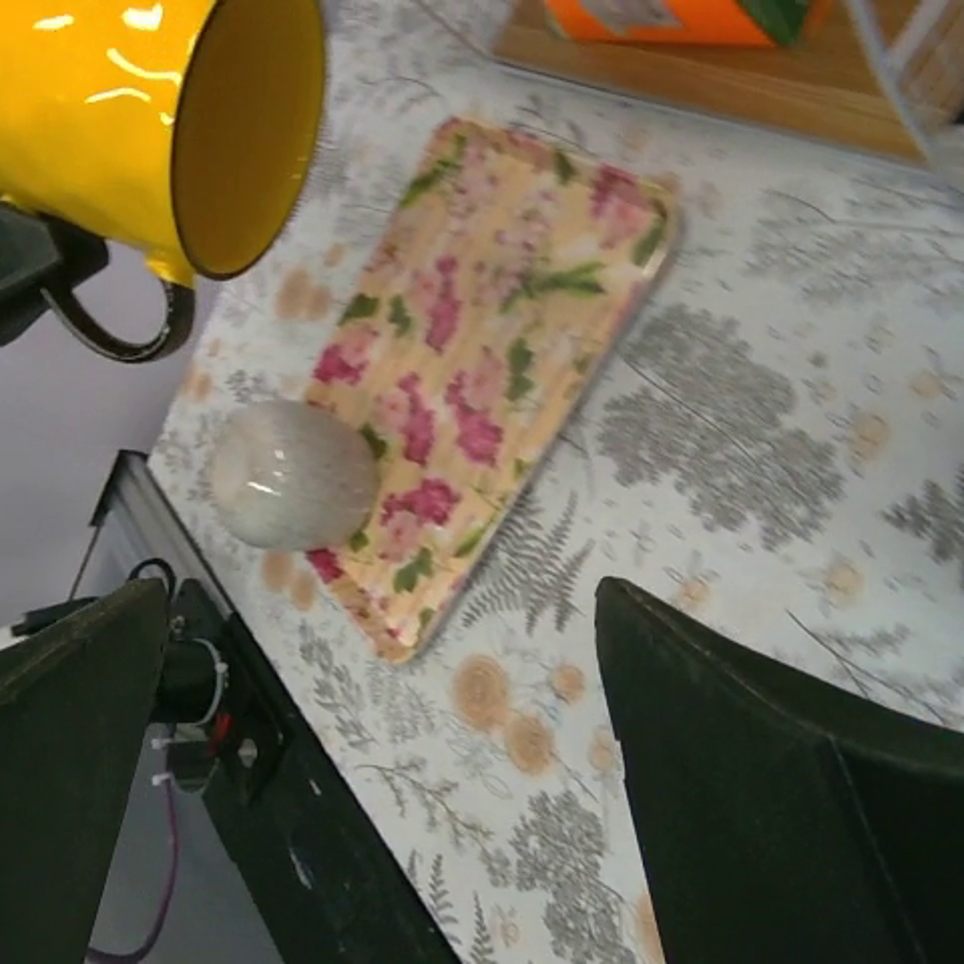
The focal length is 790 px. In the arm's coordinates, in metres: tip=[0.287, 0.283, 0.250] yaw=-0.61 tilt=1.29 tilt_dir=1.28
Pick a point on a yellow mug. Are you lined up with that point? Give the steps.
Yellow mug: pixel (155, 125)
Where the gripper would land if it went straight down: (834, 656)
Offset right in the picture ≈ -0.044 m
Offset up in the picture ≈ 0.113 m
Picture right, in the arm's axes = (cos(yaw), sin(yaw)) = (cos(-0.61), sin(-0.61)) = (0.820, -0.573)
Picture up, in the arm's axes = (-sin(yaw), cos(yaw)) = (0.573, 0.820)
Move = offset right × picture right + offset up × picture up = -0.044 × (0.820, -0.573) + 0.113 × (0.573, 0.820) = (0.029, 0.118) m
New position = tip + move = (0.287, 0.283) + (0.029, 0.118) = (0.316, 0.401) m
Distance to move = √(0.029² + 0.118²) = 0.122 m
Lined up (within 0.02 m)? 0.122 ≥ 0.02, so no
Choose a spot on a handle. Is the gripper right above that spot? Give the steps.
Handle: pixel (177, 322)
Where the gripper would land if it went straight down: (834, 656)
Offset right in the picture ≈ -0.092 m
Offset up in the picture ≈ 0.092 m
Picture right, in the arm's axes = (cos(yaw), sin(yaw)) = (cos(-0.61), sin(-0.61)) = (0.820, -0.573)
Picture up, in the arm's axes = (-sin(yaw), cos(yaw)) = (0.573, 0.820)
Move = offset right × picture right + offset up × picture up = -0.092 × (0.820, -0.573) + 0.092 × (0.573, 0.820) = (-0.023, 0.128) m
New position = tip + move = (0.287, 0.283) + (-0.023, 0.128) = (0.264, 0.411) m
Distance to move = √((-0.023)² + 0.128²) = 0.130 m
Lined up (within 0.02 m)? 0.130 ≥ 0.02, so no
